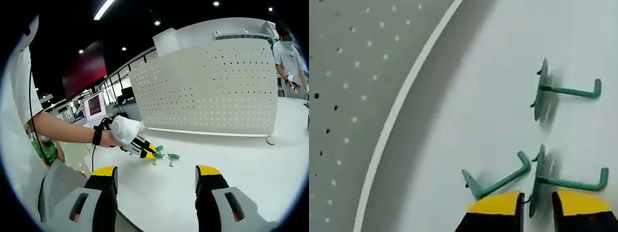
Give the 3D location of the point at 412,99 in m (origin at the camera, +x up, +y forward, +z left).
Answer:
(0.018, 0.254, 0.061)

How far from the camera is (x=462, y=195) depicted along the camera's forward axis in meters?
0.162

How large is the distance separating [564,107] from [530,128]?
2.8cm

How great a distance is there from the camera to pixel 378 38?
22.4 centimetres

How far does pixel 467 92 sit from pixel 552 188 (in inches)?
4.54

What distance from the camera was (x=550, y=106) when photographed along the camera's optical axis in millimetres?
144

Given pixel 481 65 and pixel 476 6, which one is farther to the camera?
pixel 476 6

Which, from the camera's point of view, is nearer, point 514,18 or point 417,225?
point 417,225

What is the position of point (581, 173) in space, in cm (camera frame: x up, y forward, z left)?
(-3.7, 11.5, -6.8)

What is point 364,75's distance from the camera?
0.733ft

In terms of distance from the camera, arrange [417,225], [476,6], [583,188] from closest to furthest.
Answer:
[583,188], [417,225], [476,6]

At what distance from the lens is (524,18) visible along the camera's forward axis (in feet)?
0.646

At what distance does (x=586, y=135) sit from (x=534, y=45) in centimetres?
9.4

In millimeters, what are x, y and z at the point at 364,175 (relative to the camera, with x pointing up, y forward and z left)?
(-73, 241, 126)

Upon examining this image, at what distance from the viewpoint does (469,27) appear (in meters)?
0.246

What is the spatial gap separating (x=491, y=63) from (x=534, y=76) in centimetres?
4.9

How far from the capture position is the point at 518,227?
77 mm

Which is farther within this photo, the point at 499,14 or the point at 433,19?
the point at 433,19

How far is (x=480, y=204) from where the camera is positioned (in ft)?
0.313

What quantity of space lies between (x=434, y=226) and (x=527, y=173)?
3.75 inches

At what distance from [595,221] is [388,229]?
0.208m

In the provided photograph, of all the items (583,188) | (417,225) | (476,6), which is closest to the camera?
(583,188)

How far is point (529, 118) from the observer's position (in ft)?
0.498
